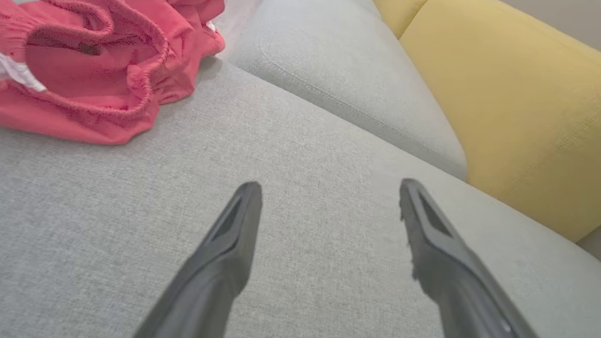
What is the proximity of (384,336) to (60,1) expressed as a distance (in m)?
0.32

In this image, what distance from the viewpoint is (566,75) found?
683mm

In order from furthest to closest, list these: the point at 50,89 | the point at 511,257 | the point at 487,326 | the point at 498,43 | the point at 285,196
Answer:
the point at 498,43, the point at 511,257, the point at 285,196, the point at 50,89, the point at 487,326

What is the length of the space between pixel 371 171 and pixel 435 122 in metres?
0.46

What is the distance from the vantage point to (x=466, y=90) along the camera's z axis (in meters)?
0.96

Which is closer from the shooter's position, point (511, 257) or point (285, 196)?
point (285, 196)

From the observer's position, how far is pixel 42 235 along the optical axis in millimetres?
189

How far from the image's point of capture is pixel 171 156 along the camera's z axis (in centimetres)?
26.8

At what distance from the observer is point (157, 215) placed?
0.747ft

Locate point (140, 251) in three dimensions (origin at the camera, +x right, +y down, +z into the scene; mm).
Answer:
(-91, 47, 207)

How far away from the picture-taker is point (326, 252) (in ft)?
0.88

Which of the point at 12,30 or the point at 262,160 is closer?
the point at 12,30

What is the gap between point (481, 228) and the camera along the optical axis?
1.379ft

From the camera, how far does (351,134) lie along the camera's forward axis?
0.46m

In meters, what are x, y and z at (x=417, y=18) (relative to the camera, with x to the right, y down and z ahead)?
(0.525, -0.676, 1.506)

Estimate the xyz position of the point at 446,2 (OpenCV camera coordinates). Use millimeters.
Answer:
(583, -667, 1325)

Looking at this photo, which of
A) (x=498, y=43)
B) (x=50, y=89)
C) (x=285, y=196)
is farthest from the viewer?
(x=498, y=43)

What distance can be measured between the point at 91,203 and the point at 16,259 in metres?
0.05

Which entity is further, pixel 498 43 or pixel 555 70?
pixel 498 43

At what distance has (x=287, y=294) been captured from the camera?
0.753 ft

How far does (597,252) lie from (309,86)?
779 millimetres

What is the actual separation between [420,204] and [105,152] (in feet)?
0.73

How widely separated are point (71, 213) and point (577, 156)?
80.8 centimetres
